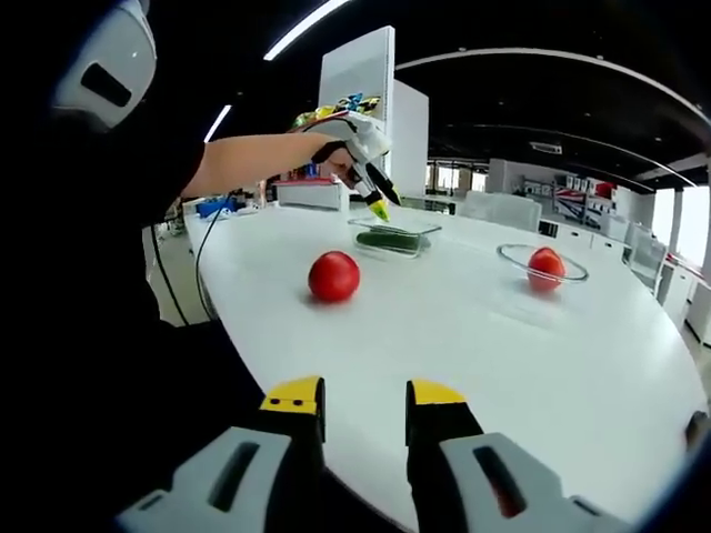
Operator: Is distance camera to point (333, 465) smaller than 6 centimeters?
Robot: no
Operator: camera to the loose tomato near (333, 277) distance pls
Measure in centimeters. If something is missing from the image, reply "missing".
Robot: 29.7
